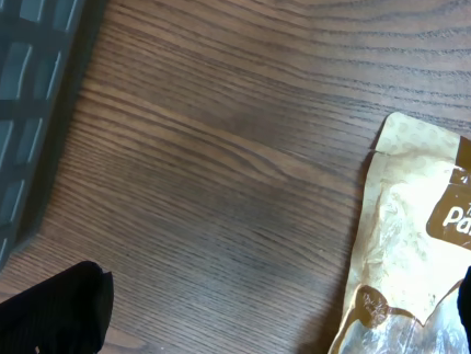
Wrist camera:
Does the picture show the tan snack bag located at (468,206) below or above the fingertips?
above
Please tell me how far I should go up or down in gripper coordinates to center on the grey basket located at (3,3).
up: 0.066 m
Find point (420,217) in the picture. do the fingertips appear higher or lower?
lower
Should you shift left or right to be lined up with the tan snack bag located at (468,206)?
right
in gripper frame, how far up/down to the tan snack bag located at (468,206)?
down: 0.043 m
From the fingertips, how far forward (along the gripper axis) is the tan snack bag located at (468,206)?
~0.101 m
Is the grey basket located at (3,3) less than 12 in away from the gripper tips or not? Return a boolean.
true
